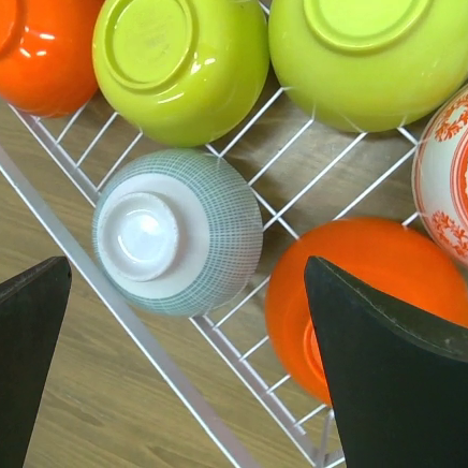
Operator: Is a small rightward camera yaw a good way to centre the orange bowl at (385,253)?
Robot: Yes.
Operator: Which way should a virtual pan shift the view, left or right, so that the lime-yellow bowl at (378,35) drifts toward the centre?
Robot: Right.
